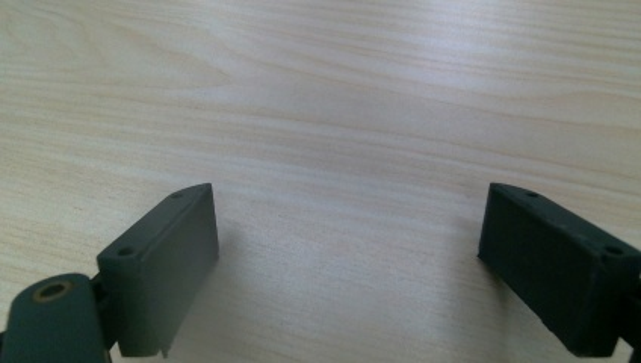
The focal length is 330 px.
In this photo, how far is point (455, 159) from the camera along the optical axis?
0.398 feet

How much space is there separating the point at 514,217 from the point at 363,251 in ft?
0.146

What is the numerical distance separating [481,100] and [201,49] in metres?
0.122

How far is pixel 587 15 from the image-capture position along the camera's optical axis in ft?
0.523

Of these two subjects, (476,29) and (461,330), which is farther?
(476,29)

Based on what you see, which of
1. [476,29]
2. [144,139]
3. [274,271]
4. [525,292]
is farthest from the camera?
[476,29]

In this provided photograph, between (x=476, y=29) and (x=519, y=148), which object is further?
(x=476, y=29)

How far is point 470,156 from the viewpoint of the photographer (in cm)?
12.2

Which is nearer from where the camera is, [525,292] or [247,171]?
[525,292]

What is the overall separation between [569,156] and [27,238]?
0.190 metres

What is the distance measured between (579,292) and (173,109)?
0.137 meters

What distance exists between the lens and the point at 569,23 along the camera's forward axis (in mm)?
157

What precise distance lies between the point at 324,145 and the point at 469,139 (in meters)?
0.056

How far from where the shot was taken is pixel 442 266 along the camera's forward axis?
0.103 meters

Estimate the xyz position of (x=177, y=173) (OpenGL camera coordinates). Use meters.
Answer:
(-0.051, 0.003, -0.117)

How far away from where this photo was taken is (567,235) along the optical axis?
0.213ft

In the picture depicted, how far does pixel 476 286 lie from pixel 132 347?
0.093m

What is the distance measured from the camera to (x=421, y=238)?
0.107m

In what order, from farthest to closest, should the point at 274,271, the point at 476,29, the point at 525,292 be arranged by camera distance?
the point at 476,29
the point at 274,271
the point at 525,292

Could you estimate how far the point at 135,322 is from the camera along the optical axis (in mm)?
61

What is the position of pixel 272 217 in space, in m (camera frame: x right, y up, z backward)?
(-0.016, -0.012, -0.110)

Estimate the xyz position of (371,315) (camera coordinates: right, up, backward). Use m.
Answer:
(0.015, -0.040, -0.097)

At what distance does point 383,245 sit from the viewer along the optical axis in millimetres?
106
